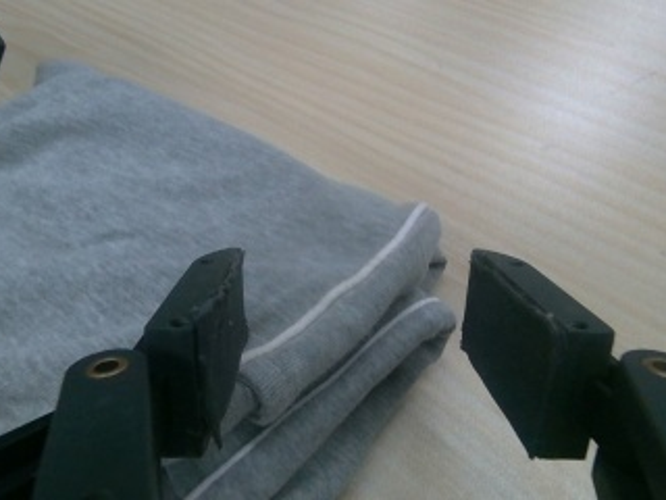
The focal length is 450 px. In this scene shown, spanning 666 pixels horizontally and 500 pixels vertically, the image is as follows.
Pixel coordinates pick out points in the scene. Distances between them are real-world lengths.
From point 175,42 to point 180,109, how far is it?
0.087 meters

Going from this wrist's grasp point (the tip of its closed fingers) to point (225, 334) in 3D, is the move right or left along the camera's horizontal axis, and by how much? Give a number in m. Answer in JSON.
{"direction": "left", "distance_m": 0.023}

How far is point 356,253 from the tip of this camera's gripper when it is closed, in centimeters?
3.9

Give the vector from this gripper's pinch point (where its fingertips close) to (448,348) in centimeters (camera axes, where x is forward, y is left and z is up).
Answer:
(4.0, -3.5, -2.4)

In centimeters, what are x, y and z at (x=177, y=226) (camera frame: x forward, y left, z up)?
(15.8, 5.5, 0.9)

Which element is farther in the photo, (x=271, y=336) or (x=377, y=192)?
(x=377, y=192)

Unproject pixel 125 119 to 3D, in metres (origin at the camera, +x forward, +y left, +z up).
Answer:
(0.181, 0.085, 0.053)

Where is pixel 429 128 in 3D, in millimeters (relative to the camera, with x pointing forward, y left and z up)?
(208, -44, 55)

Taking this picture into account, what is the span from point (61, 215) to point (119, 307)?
5.6cm

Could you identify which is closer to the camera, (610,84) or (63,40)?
(610,84)

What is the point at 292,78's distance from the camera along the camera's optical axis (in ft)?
0.749

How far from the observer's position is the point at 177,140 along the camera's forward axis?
178mm

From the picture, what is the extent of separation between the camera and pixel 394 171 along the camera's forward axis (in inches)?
7.72

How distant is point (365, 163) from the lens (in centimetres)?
19.9

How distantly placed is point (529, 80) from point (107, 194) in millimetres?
198

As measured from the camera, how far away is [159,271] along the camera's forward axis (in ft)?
0.457

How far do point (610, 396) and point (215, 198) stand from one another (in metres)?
0.135

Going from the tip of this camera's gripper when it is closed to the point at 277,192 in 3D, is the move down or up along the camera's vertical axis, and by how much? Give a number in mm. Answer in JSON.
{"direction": "up", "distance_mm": 30}

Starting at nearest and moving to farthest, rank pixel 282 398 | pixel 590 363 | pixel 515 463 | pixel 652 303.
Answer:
pixel 590 363, pixel 282 398, pixel 515 463, pixel 652 303

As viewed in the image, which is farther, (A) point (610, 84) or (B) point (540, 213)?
(A) point (610, 84)

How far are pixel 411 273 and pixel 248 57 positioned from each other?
164 mm

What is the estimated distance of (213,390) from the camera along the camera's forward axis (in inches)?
2.83

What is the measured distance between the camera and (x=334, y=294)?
11.4cm

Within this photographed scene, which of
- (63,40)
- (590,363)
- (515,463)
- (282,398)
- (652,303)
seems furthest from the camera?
(63,40)

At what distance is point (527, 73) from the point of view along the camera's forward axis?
0.737 ft

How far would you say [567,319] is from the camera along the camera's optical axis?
0.071 metres

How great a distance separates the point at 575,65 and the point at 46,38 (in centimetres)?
28.8
